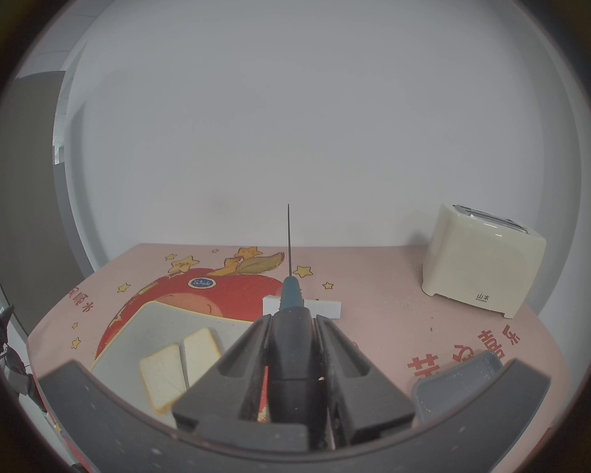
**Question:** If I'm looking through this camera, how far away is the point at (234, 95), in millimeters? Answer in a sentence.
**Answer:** The point at (234, 95) sits 275 millimeters from the camera.

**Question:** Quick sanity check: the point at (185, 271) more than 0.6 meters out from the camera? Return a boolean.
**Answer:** false

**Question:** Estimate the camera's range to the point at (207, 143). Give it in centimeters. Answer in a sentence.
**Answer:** Measured from the camera, the point at (207, 143) is 32 centimeters away.

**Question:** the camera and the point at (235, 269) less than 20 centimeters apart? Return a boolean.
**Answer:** false

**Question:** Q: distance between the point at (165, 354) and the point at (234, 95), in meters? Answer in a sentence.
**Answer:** As the crow flies, the point at (165, 354) to the point at (234, 95) is 0.49 meters.

